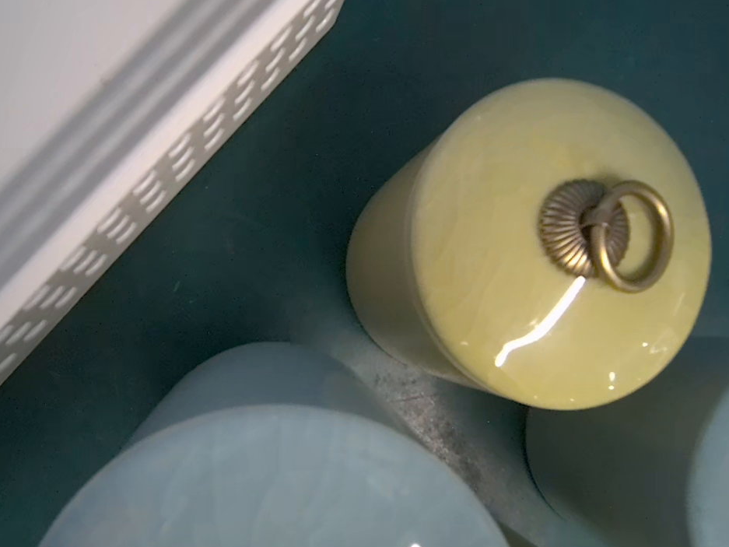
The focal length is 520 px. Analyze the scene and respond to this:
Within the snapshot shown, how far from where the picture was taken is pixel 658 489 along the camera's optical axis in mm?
158

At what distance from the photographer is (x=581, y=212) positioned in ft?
0.43

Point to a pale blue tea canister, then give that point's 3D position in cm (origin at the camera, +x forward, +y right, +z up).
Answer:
[260,543], at (6.9, -1.4, -3.4)

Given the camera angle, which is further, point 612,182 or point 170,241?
point 170,241

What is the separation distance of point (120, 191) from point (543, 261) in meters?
0.10

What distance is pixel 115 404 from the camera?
0.616ft

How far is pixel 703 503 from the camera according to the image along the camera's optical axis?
0.488ft

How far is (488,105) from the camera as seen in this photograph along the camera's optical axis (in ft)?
0.45

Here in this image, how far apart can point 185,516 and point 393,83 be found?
0.615 feet

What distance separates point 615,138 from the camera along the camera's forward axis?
14.1cm

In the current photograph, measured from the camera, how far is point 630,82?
0.813ft

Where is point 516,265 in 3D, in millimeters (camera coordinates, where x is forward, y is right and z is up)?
(131, 35, 1)

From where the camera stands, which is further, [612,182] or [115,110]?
[115,110]

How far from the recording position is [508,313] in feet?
0.43

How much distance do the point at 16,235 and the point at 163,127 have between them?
0.10 metres

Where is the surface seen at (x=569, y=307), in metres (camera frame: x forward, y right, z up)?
(0.132, 0.047, -0.008)

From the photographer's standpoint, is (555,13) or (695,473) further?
(555,13)

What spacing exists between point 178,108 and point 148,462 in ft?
0.26
